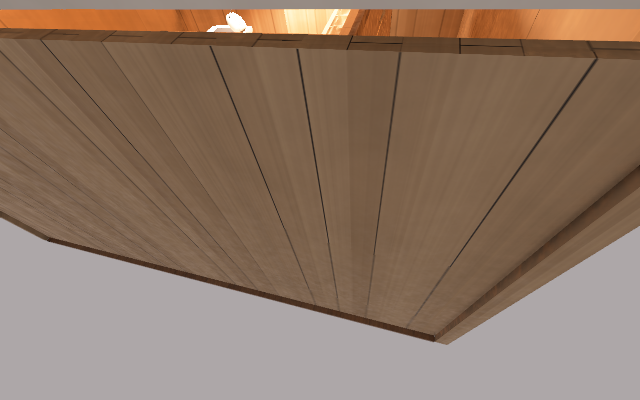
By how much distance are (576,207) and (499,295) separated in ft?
2.192

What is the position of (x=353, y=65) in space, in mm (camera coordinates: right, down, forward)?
(79, -319, 666)

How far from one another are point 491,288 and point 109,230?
9.536 feet

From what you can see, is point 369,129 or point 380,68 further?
point 369,129

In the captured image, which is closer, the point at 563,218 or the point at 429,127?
the point at 429,127

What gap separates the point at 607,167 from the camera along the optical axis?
2.312 feet

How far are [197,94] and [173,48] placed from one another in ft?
0.462

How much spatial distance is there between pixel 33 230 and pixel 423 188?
14.437ft

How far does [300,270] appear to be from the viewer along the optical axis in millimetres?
1966

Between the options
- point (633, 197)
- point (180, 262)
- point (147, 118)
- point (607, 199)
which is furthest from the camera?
point (180, 262)

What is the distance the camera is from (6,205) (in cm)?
272.0

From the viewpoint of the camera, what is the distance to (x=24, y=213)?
2.791 meters

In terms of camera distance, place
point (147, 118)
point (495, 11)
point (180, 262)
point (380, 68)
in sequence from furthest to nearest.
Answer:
point (180, 262) > point (495, 11) > point (147, 118) > point (380, 68)

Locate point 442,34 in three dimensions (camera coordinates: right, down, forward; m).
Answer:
(1.729, -2.336, 3.960)

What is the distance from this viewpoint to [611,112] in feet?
1.964

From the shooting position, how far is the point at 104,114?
3.575ft

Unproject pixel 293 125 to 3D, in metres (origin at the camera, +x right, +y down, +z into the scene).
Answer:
(-0.082, -0.232, 0.873)

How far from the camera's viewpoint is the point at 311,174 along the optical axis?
1049 millimetres

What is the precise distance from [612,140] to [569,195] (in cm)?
20.8

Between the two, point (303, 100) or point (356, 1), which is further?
point (303, 100)

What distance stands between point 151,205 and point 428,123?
5.458ft

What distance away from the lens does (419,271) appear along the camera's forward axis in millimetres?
1473

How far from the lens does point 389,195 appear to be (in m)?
1.026
